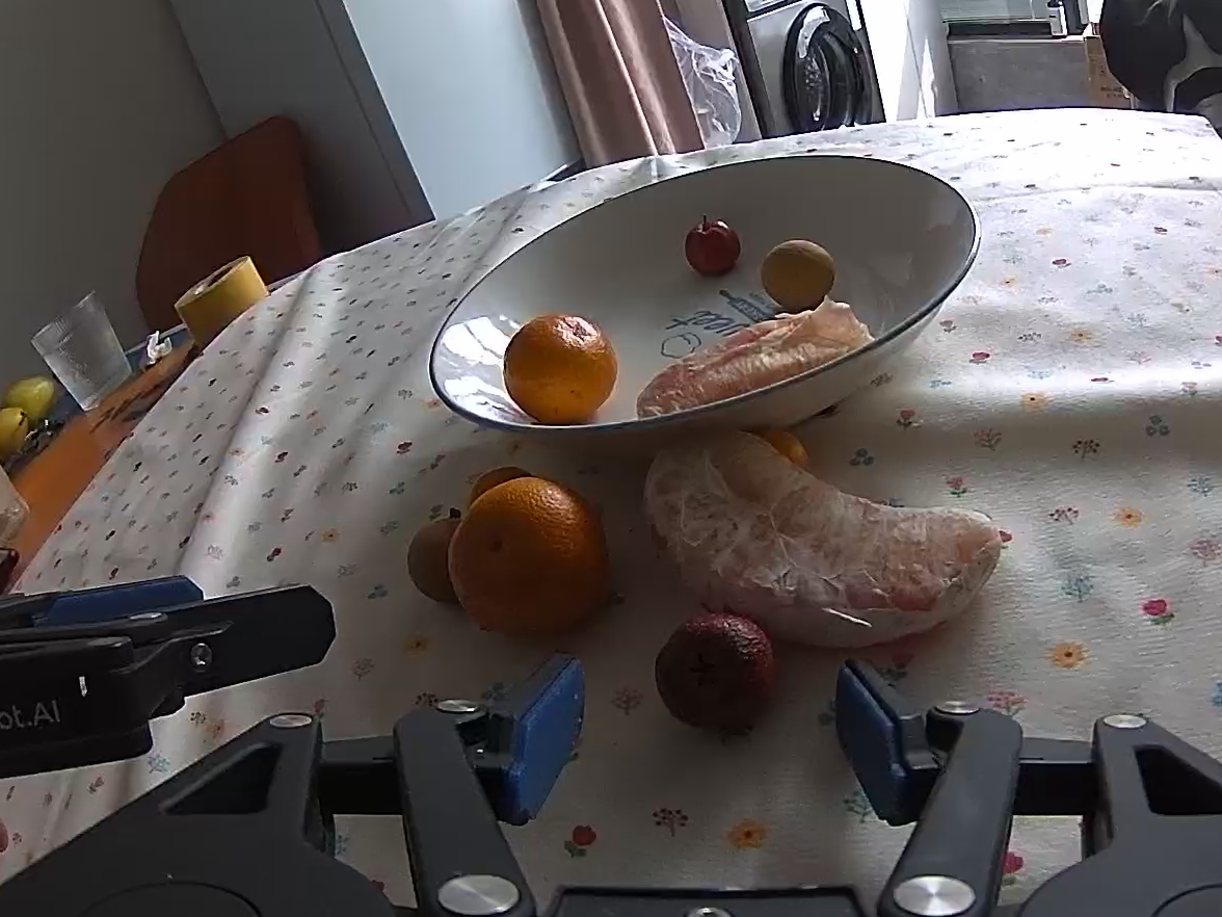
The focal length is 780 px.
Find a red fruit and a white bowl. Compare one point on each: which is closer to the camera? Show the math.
Red fruit: pixel (717, 671), depth ≈ 16.0 cm
White bowl: pixel (902, 234), depth ≈ 28.4 cm
Depths: 16.0 < 28.4
Closer to the camera: red fruit
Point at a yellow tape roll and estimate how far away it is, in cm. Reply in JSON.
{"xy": [232, 290], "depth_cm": 54.2}
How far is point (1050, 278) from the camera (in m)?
0.275
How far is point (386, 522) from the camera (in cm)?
27.4
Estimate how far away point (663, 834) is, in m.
0.155
